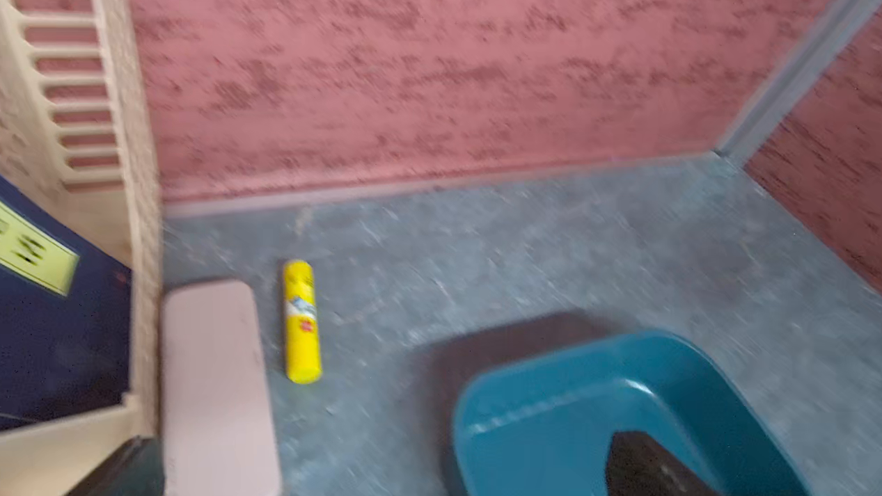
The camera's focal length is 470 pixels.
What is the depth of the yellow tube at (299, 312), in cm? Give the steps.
True span ≈ 10.0 cm
Endpoints: (296, 260), (304, 384)
Apparent span = √((304 - 296)² + (384 - 260)²) = 124 px
Depth = focal length · true span / apparent span = 470 · 10.0 / 124 = 37.9 cm
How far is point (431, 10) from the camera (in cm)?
44.6
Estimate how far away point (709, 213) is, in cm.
63.4
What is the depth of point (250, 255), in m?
0.447
